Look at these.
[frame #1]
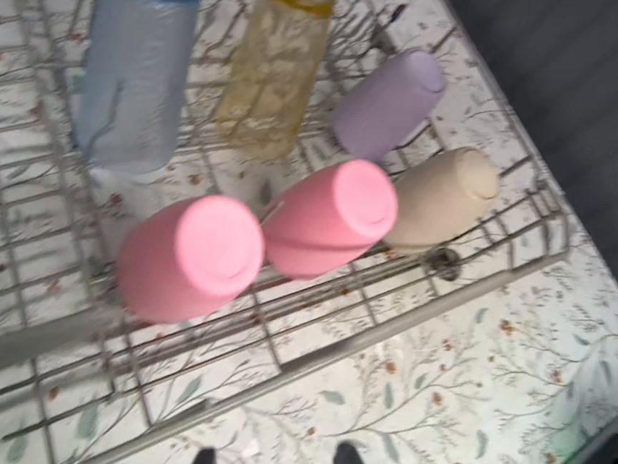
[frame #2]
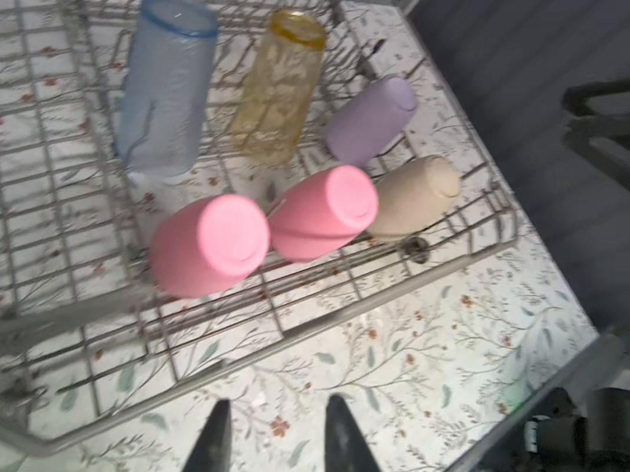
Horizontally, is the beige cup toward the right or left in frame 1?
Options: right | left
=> right
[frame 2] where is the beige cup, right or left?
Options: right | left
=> right
